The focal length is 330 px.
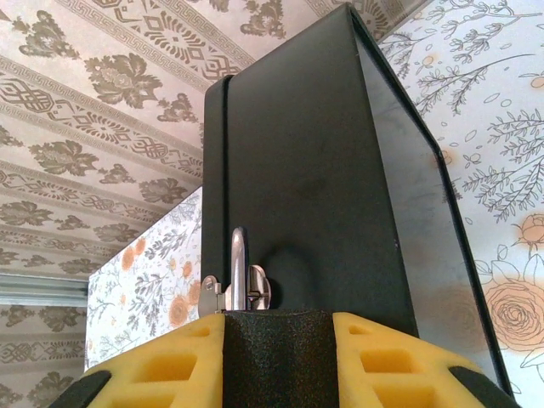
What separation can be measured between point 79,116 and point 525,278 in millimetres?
428

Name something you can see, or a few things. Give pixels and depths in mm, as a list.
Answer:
- shackle (240, 265): 110 mm

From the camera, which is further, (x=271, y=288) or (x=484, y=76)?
(x=484, y=76)

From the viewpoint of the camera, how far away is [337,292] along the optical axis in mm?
99

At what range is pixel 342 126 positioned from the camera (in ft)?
0.388

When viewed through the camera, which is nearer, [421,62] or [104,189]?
[421,62]

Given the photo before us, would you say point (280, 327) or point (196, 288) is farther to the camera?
point (196, 288)

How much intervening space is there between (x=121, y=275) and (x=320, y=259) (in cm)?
54.4

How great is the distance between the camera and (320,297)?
10.2 cm

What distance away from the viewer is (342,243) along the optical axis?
0.103 m

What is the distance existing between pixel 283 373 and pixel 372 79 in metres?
0.116

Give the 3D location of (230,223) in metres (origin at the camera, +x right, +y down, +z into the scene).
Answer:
(-0.018, 0.008, 0.140)

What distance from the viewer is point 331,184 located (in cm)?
11.3

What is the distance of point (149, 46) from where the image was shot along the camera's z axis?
31.1cm

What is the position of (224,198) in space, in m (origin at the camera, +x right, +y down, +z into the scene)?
(-0.022, -0.002, 0.146)

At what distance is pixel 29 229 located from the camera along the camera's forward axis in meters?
0.502

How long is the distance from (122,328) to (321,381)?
0.534 metres

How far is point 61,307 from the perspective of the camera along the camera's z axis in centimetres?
66.3
